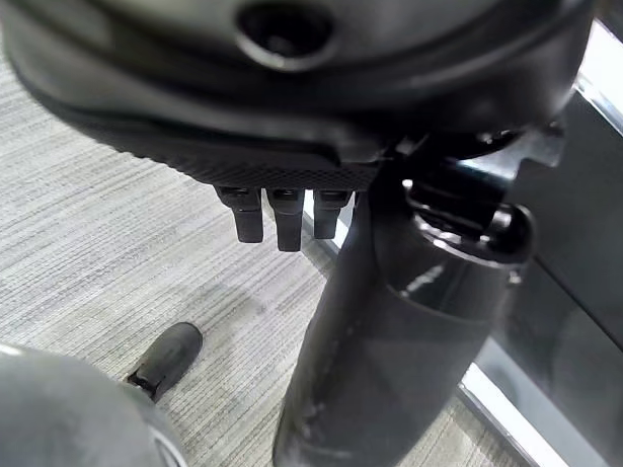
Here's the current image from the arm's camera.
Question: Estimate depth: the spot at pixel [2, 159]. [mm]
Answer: Approximately 550 mm.

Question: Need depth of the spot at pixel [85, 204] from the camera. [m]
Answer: I'd say 0.554 m.

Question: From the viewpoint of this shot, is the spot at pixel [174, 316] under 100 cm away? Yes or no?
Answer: Yes.

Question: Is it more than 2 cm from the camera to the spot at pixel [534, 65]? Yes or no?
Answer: Yes.

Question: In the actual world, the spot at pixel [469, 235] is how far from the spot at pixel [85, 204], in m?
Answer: My estimate is 0.654 m.

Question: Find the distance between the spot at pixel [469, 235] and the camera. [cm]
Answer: Somewhere near 5.5 cm.

